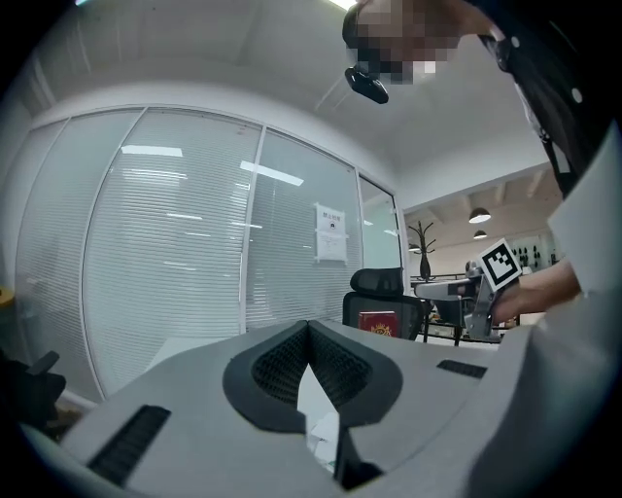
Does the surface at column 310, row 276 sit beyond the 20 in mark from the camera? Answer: yes
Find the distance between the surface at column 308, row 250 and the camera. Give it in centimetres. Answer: It's about 109.1 cm away.
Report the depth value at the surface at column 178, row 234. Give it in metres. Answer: Its depth is about 0.675 m.
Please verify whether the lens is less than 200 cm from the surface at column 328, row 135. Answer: yes
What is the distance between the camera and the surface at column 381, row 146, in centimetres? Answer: 211.0 cm or so.
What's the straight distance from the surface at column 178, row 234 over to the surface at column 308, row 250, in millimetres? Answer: Roughly 855 mm.
